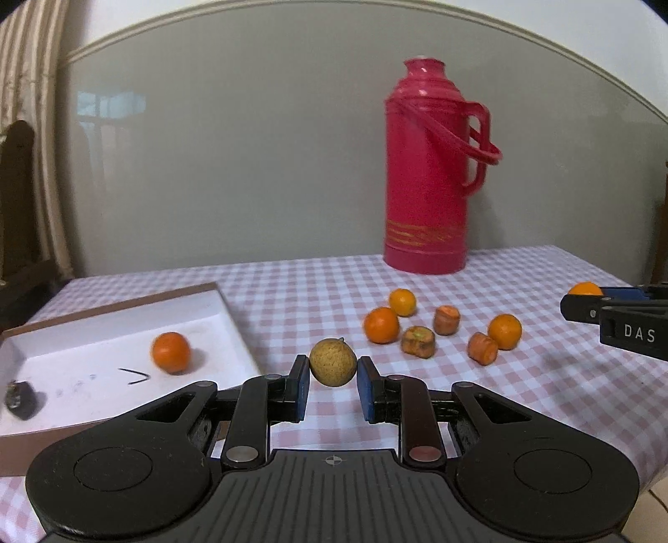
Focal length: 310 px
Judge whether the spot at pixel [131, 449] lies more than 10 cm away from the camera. Nope
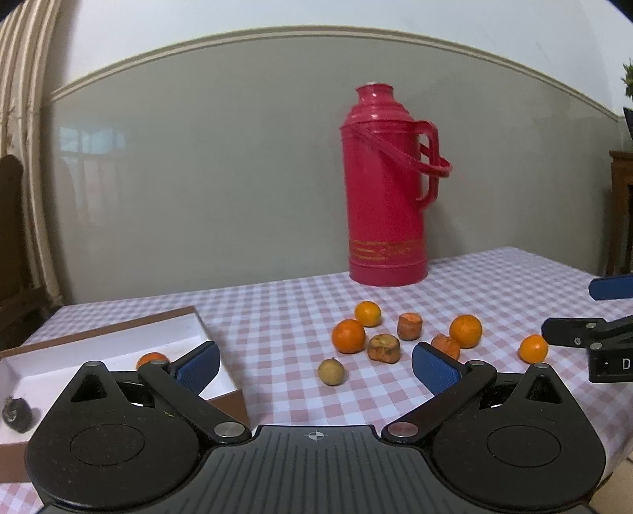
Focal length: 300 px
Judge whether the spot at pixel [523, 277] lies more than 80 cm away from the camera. Nope
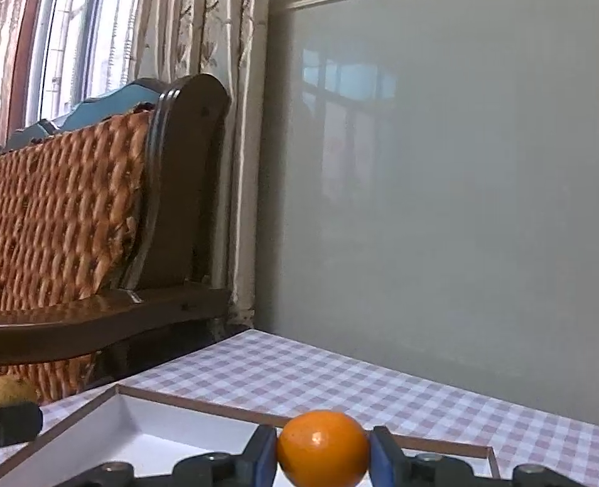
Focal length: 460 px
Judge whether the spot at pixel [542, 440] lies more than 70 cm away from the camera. Nope
